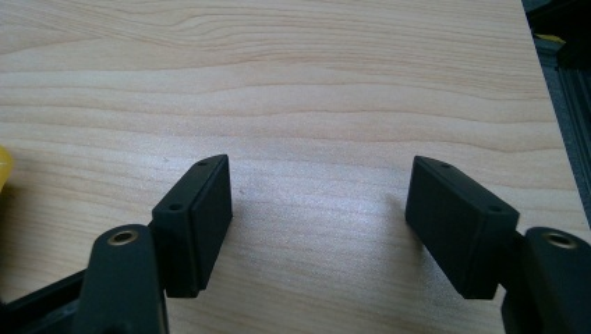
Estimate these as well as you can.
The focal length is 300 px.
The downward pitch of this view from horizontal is 62°.
